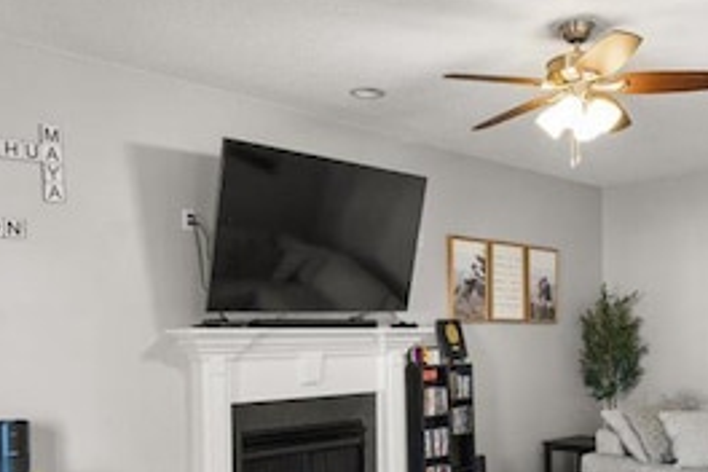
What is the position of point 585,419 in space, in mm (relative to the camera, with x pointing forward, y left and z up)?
(6259, -1916, -1515)

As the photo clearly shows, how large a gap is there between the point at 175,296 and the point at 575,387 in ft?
11.6

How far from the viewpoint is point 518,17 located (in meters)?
3.27

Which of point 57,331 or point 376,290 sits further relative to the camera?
point 376,290

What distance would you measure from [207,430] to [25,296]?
1.06m

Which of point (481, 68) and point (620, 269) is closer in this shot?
point (481, 68)

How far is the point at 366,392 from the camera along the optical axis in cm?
473

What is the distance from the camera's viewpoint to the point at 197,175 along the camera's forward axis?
4221 mm

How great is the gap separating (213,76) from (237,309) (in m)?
1.16

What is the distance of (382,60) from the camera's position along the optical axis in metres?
3.81

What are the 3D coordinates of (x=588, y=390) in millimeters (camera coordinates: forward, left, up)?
(6301, -1943, -1276)

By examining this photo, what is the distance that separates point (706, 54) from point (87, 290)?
3.03 m

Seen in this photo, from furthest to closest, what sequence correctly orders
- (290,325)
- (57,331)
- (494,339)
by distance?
1. (494,339)
2. (290,325)
3. (57,331)

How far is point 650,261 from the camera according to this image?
6293 mm

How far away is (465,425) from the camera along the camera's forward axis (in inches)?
202

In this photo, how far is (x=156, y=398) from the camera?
3955 millimetres

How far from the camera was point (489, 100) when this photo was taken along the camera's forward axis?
14.5ft

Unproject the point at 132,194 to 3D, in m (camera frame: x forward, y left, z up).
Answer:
(4.00, 1.05, 0.18)

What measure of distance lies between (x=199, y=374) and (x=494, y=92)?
6.96 ft

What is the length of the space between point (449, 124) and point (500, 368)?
1.88 meters

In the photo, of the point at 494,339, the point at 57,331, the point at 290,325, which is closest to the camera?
the point at 57,331

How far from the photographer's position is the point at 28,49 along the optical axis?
3.78m

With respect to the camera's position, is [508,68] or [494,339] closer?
[508,68]
